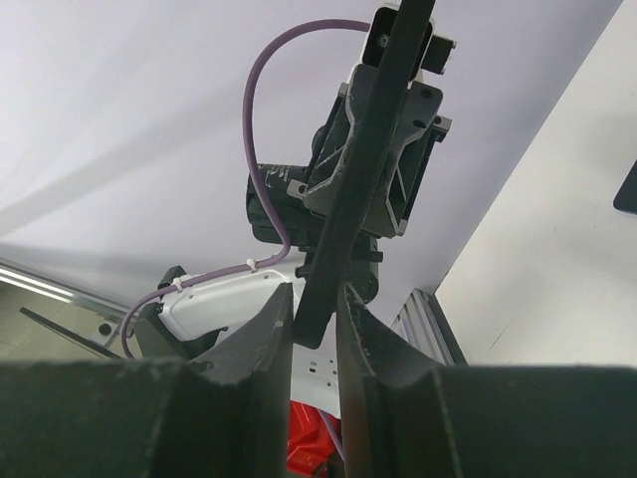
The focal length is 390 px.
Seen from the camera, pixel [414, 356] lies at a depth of 3 in.
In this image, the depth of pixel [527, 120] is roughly 26 in.
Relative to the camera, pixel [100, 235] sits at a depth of 31 in.
